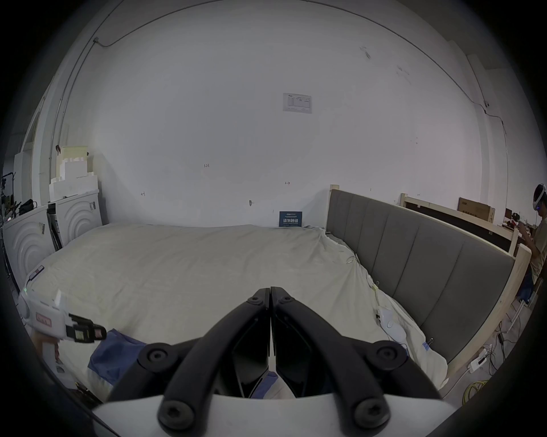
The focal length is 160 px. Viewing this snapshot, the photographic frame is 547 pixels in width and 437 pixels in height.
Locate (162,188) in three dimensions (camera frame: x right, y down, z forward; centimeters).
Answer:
(-92.1, -25.2, 111.8)

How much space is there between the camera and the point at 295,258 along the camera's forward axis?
73.2cm

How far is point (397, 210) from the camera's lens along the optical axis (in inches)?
18.47

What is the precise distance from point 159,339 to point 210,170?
1099 mm

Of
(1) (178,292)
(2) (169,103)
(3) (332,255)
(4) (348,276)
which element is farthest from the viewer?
(2) (169,103)

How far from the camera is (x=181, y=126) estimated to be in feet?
3.288

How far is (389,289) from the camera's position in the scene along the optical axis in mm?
443

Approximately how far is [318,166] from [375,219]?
70.6 cm

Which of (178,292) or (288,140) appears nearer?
(178,292)

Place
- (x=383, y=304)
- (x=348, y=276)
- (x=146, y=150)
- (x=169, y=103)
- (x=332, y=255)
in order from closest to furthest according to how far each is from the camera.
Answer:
(x=383, y=304)
(x=348, y=276)
(x=332, y=255)
(x=169, y=103)
(x=146, y=150)

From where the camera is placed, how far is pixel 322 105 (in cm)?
103.2

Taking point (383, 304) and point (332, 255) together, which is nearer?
point (383, 304)

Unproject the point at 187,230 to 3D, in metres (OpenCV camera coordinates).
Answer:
(-0.608, 0.083, 1.029)

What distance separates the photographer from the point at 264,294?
0.097 meters

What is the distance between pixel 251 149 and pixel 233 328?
1.191 metres

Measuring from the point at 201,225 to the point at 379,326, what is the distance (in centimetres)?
128.0

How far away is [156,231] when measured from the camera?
3.198ft

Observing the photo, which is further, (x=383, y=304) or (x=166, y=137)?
(x=166, y=137)

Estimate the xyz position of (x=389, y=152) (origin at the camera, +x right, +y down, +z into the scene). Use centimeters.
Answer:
(105.8, -61.0, 115.2)

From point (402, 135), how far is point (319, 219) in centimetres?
121.6

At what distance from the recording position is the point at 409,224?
1.305 feet

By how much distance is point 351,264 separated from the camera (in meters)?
0.640

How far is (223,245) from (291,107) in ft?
3.545
